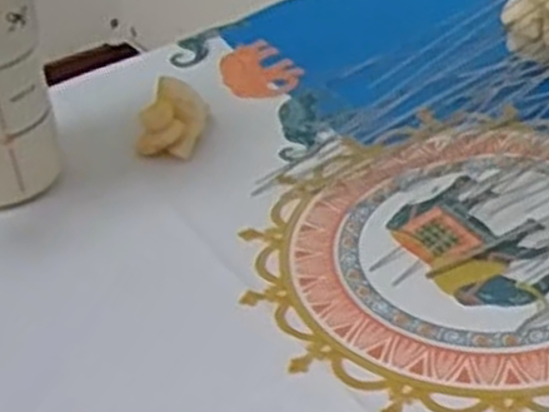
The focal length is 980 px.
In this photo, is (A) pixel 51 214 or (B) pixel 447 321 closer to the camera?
(B) pixel 447 321

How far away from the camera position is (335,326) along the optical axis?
54.3cm

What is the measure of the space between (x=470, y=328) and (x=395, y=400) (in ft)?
0.219

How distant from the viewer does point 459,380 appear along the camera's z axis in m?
0.504

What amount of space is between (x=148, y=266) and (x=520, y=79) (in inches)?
11.95

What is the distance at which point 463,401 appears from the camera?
0.492 m

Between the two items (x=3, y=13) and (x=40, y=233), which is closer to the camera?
(x=3, y=13)

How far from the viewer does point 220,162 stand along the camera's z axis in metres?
0.675

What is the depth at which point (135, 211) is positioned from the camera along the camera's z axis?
0.669 m

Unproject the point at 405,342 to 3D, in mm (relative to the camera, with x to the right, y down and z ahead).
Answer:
(72, 75, 530)

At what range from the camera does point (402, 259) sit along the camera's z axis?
22.92 inches

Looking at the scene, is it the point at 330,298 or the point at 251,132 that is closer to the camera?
the point at 330,298

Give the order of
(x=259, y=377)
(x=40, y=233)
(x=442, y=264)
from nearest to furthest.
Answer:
(x=259, y=377)
(x=442, y=264)
(x=40, y=233)

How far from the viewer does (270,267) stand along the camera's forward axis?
0.588 metres

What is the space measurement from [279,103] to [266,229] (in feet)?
0.469

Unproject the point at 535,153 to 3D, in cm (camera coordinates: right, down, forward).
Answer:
(17.6, -3.6, 64.9)

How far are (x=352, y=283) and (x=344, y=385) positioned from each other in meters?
0.078

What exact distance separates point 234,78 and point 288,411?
13.19 inches

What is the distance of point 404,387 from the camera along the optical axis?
1.650ft

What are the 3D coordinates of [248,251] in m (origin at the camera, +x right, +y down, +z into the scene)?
(-0.015, 0.028, 0.602)

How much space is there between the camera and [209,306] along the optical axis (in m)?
0.604

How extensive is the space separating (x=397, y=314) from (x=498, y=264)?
74 mm

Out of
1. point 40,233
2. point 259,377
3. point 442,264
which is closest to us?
point 259,377
